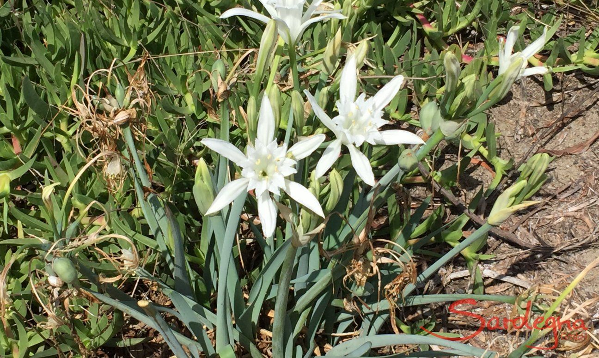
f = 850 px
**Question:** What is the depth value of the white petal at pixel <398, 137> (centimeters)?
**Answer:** In camera coordinates, the white petal at pixel <398, 137> has a depth of 64 cm.

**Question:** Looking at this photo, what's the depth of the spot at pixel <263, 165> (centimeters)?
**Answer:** From where the picture was taken, the spot at pixel <263, 165> is about 61 cm away.

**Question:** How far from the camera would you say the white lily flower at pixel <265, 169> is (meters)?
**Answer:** The camera sees the white lily flower at pixel <265, 169> at a depth of 0.62 m.

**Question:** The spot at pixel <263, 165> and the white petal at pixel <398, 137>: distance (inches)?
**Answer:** Going straight from the spot at pixel <263, 165> to the white petal at pixel <398, 137> covers 4 in.

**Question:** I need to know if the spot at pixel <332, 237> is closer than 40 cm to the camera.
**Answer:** No.

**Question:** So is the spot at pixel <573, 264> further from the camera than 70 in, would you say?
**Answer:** No.

